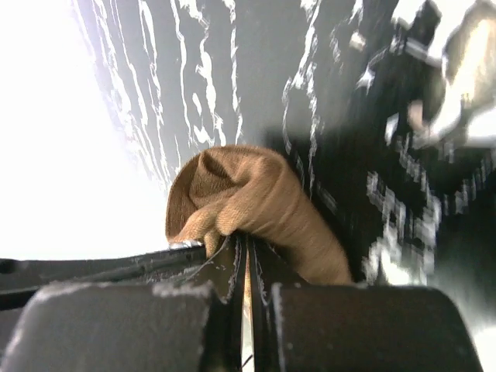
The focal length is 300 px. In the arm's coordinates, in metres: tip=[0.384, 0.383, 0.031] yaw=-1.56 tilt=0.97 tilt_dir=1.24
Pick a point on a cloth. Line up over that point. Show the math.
Cloth: pixel (212, 208)
Going straight down, the gripper lands at: (247, 228)
Error right in the image ≈ 0.009 m (measured parallel to the ground, though from here the point appears left of the landing spot)
Error up in the image ≈ 0.028 m
Image right, in the arm's axes = (cos(yaw), sin(yaw)) = (cos(-1.56), sin(-1.56)) = (0.011, -1.000)
Image up, in the arm's axes = (-sin(yaw), cos(yaw)) = (1.000, 0.011)
Move = error right · image right + error up · image up = 0.009 · (0.011, -1.000) + 0.028 · (1.000, 0.011) = (0.028, -0.009) m
New position = tip + move = (0.384, 0.383) + (0.028, -0.009) = (0.412, 0.374) m
Length of the move = √(0.028² + (-0.009)²) = 0.029 m
Lined up already (within 0.02 m)? 0.029 ≥ 0.02, so no
